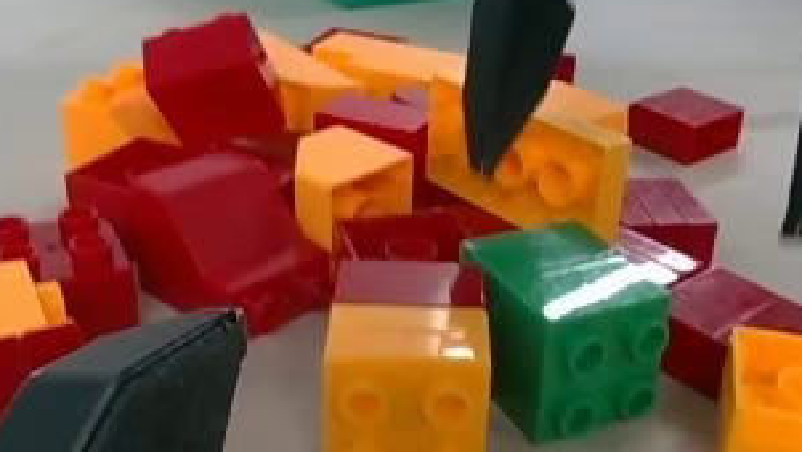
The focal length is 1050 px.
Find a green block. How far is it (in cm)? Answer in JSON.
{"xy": [580, 320], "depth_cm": 21.2}
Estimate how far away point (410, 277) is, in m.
0.22
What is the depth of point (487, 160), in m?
0.26
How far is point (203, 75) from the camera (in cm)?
28.0
